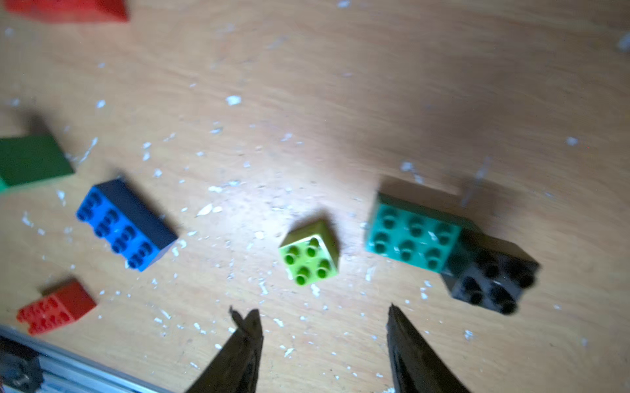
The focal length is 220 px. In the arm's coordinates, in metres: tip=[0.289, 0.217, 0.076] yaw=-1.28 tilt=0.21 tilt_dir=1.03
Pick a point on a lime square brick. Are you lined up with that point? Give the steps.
Lime square brick: at (309, 251)
Where the gripper would land: (332, 250)
Gap right in the picture ≈ -0.014 m
Gap up in the picture ≈ 0.001 m
Picture right, in the arm's axes = (cos(yaw), sin(yaw)) = (cos(-1.28), sin(-1.28)) = (0.287, -0.958)
Picture up, in the arm's axes = (-sin(yaw), cos(yaw)) = (0.958, 0.287)
Move = gap right * picture right + gap up * picture up = -0.014 * (0.287, -0.958) + 0.001 * (0.958, 0.287) = (-0.003, 0.014) m
Goal = tip + move = (0.289, 0.217) + (-0.003, 0.014) = (0.286, 0.231) m
Length of the move = sqrt((-0.003)^2 + 0.014^2) = 0.014 m
Lined up (within 0.02 m)? 0.014 < 0.02, so yes
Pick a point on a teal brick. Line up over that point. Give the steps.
Teal brick: at (414, 232)
Where the gripper would land: (332, 250)
Gap right in the picture ≈ 0.048 m
Gap up in the picture ≈ 0.019 m
Picture right, in the arm's axes = (cos(yaw), sin(yaw)) = (cos(-1.28), sin(-1.28)) = (0.287, -0.958)
Picture up, in the arm's axes = (-sin(yaw), cos(yaw)) = (0.958, 0.287)
Move = gap right * picture right + gap up * picture up = 0.048 * (0.287, -0.958) + 0.019 * (0.958, 0.287) = (0.032, -0.041) m
Goal = tip + move = (0.289, 0.217) + (0.032, -0.041) = (0.321, 0.176) m
Length of the move = sqrt(0.032^2 + (-0.041)^2) = 0.052 m
Lined up before moving (within 0.02 m)? 0.052 >= 0.02, so no
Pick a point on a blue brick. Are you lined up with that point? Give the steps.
Blue brick: at (121, 220)
Where the gripper would land: (332, 250)
Gap right in the picture ≈ -0.155 m
Gap up in the picture ≈ 0.011 m
Picture right, in the arm's axes = (cos(yaw), sin(yaw)) = (cos(-1.28), sin(-1.28)) = (0.287, -0.958)
Picture up, in the arm's axes = (-sin(yaw), cos(yaw)) = (0.958, 0.287)
Move = gap right * picture right + gap up * picture up = -0.155 * (0.287, -0.958) + 0.011 * (0.958, 0.287) = (-0.034, 0.152) m
Goal = tip + move = (0.289, 0.217) + (-0.034, 0.152) = (0.255, 0.369) m
Length of the move = sqrt((-0.034)^2 + 0.152^2) = 0.156 m
Lined up (within 0.02 m)? 0.156 >= 0.02, so no
